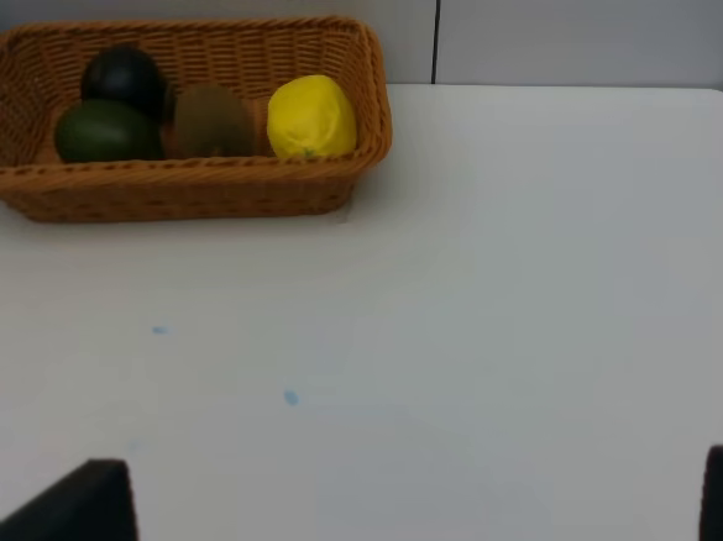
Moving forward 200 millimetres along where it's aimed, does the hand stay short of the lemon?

yes

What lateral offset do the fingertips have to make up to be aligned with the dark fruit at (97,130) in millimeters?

188 millimetres left

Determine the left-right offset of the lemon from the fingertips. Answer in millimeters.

54 millimetres left

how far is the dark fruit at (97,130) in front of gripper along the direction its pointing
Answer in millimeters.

roughly 373 millimetres

